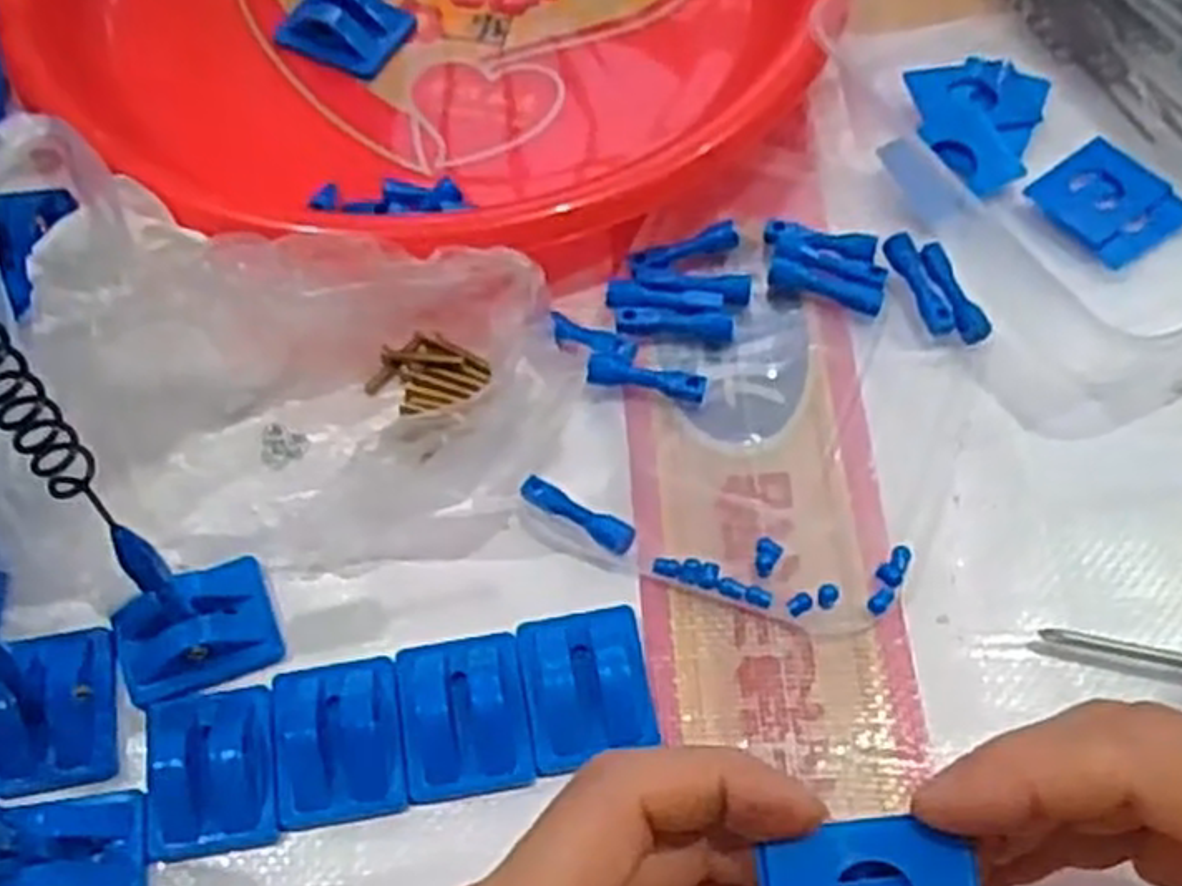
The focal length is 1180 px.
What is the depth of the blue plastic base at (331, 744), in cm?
31.5
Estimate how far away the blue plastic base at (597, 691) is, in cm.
32.2
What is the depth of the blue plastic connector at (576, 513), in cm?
34.4
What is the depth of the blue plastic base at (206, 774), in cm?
31.2
